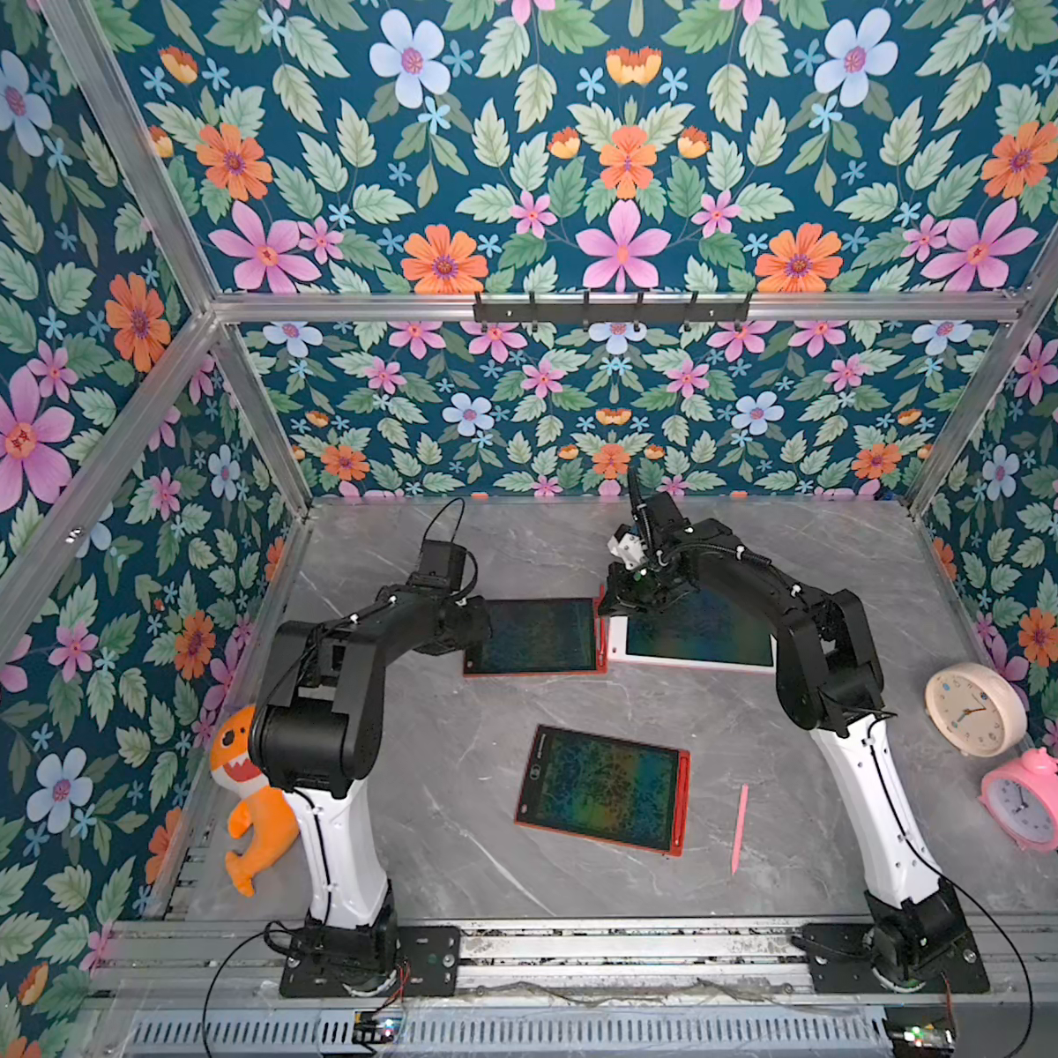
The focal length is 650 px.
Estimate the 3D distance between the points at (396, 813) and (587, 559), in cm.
50.7
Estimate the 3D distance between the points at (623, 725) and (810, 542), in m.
0.499
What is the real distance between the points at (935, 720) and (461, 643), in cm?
69.6
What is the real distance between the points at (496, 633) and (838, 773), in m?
0.552
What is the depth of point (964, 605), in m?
1.138
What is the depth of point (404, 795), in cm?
88.7
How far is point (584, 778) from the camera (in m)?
0.890
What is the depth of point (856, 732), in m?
0.658
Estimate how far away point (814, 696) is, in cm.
64.4
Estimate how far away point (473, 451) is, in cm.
118.2
